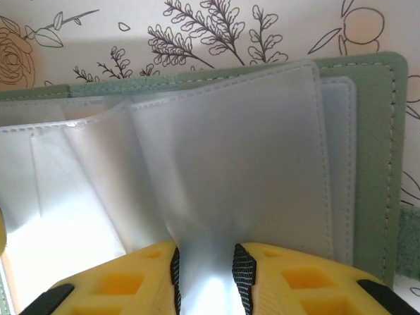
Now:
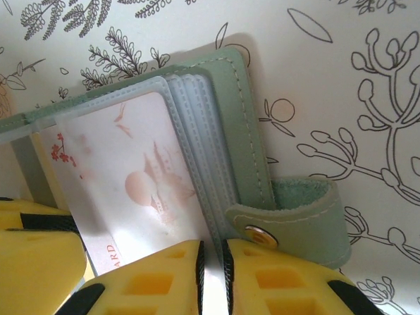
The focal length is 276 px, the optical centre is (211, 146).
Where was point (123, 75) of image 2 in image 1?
[208, 36]
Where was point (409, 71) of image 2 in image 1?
out of view
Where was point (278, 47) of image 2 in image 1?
out of view
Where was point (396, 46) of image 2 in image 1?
out of view
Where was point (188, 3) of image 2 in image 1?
out of view
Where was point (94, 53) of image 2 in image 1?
[171, 7]
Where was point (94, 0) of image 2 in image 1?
out of view
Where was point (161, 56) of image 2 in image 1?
[265, 15]
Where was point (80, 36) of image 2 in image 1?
out of view
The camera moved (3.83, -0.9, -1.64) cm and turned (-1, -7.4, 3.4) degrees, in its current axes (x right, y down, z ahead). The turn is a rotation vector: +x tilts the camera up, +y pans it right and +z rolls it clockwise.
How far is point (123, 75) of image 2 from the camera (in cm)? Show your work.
Match in image 1: (208, 36)
Lens distortion: small
With the camera's turn undone = (208, 36) rotated by (1, 7.4, -3.4) degrees = (237, 29)
Disparity in x = 237 - 123 = 114 px
Pixels from centre = 237 - 211 = 26 px
Depth = (focal length * move right - pixels from centre * move ahead) / disparity = (276 * 3.83 - 26 * (-1.64)) / 114 = (1057.08 - (-42.64)) / 114 = 1099.72 / 114 = 9.6 cm
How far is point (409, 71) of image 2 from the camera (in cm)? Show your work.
Match in image 1: out of view, so can't triangulate
Depth: about 6.5 cm
